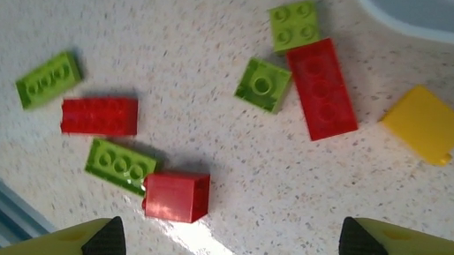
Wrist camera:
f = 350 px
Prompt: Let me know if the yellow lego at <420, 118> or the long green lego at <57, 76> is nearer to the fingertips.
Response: yellow lego

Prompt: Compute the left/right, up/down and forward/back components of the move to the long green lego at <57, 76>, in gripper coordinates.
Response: left 15.7 cm, down 4.2 cm, forward 22.7 cm

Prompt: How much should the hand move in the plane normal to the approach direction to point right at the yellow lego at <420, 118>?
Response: right 11.3 cm, down 2.4 cm

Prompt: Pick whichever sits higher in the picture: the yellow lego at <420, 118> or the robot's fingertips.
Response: the yellow lego at <420, 118>

